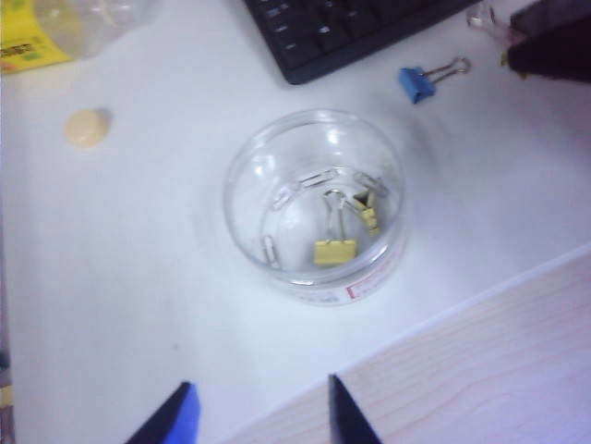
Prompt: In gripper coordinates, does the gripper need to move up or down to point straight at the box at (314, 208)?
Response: Go down.

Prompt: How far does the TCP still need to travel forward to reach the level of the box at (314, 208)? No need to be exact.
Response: The box at (314, 208): 8 inches.

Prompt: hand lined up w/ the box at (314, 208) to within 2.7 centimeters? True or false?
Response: False.

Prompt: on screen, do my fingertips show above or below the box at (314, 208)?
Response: The fingertips appear below the box at (314, 208) in the image.

